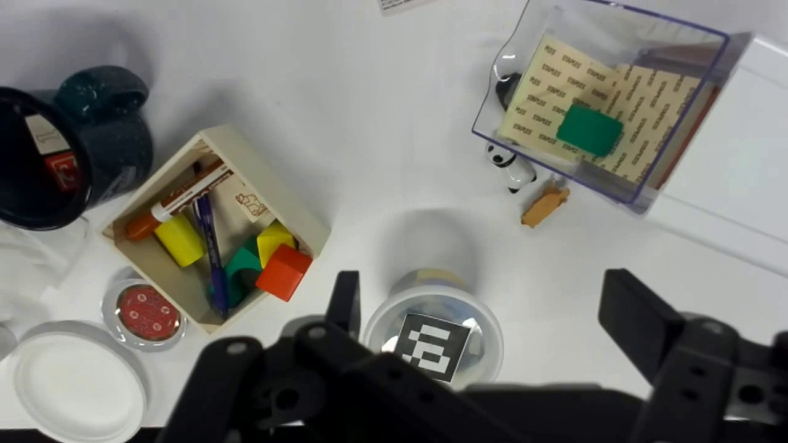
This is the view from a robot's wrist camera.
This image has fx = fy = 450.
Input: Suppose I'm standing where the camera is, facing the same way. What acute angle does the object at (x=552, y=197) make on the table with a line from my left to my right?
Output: 45°
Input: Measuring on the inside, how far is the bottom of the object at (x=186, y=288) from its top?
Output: 62 mm
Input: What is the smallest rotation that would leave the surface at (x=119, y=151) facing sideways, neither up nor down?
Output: 4°
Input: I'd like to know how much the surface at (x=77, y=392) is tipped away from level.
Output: 1°
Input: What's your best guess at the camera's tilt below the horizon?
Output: 68°
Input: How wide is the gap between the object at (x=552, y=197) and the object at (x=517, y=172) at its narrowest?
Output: 15 mm
